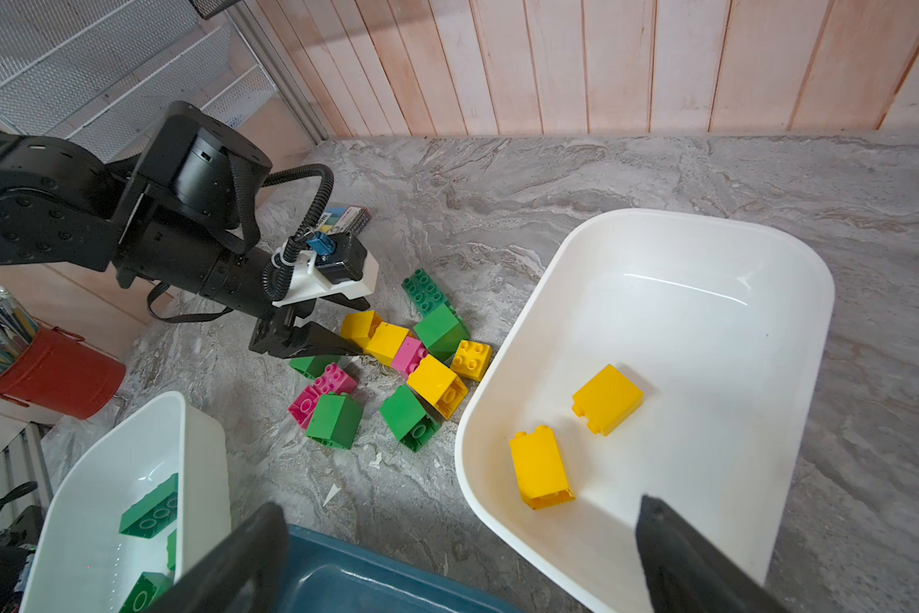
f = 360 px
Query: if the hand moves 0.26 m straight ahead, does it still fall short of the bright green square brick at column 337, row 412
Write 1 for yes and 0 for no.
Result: 0
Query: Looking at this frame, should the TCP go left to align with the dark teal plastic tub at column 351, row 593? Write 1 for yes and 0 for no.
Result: 1
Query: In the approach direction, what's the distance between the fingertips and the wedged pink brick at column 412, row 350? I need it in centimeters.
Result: Approximately 22.9 cm
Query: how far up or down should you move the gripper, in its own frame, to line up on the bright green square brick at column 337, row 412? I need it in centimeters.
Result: 13.9 cm down
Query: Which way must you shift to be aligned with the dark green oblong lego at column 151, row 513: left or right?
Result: Left
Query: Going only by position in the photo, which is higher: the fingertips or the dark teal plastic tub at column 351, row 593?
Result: The fingertips
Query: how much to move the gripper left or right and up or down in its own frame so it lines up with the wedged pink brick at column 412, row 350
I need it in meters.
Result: 0.039 m to the left, 0.094 m down
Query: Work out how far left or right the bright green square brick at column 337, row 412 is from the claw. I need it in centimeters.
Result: 10.8 cm to the left
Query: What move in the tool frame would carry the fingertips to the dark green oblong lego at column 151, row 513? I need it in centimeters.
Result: 29.9 cm to the left, 23.7 cm down, 17.7 cm forward
